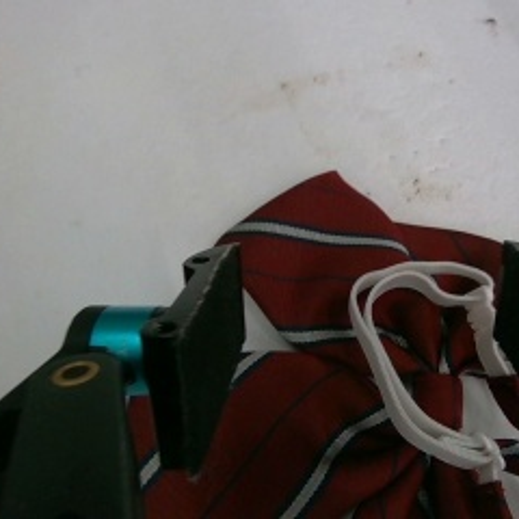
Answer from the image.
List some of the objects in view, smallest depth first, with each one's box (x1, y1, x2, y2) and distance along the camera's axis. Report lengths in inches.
1. black plastic object: [141, 244, 244, 474]; 3.6 in
2. white elastic band: [348, 262, 513, 482]; 4.9 in

